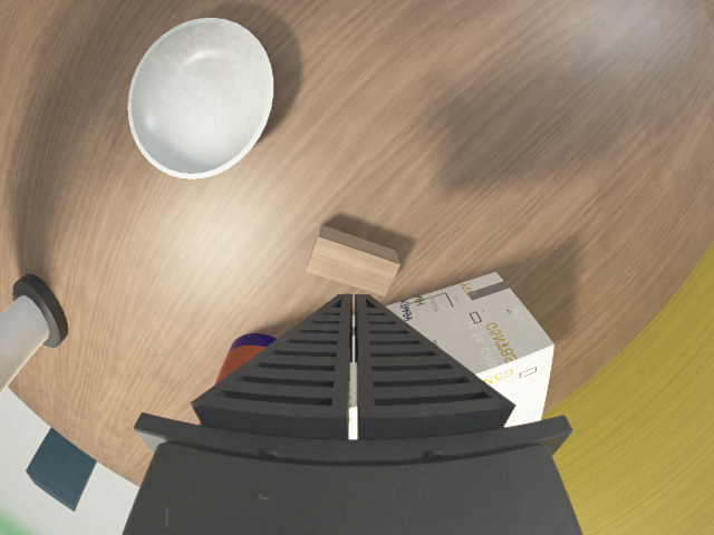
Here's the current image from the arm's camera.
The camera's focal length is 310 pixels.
Please estimate how far pixel column 653, row 185 lies from the block seen at column 353, row 261.
(a) 6.2 inches
(b) 11.0 inches
Answer:
(b)
Compared with the bowl seen at column 200, row 97, is pixel column 174, row 217 closer to the camera?
(a) Yes
(b) No
Answer:
(b)
How far is pixel column 586, row 26 away from the bowl seen at column 200, row 97?
(a) 1.3 inches
(b) 2.6 inches
(c) 5.2 inches
(d) 10.6 inches
Answer:
(d)
